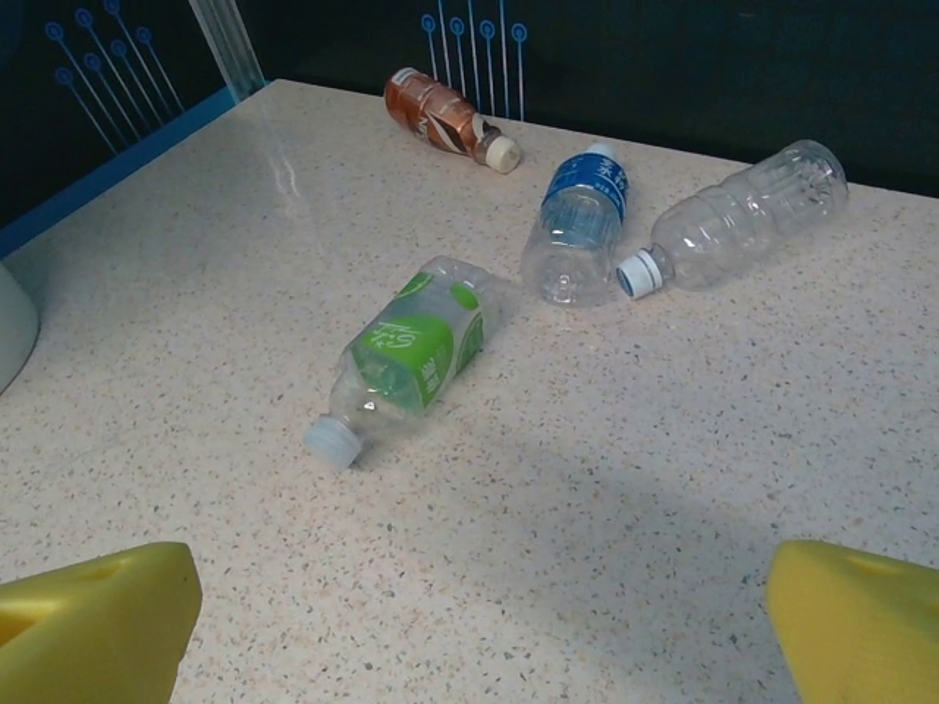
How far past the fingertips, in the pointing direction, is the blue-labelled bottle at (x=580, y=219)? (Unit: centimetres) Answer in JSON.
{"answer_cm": 33.9}

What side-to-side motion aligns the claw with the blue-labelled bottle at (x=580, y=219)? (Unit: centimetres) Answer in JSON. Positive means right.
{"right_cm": 7.4}

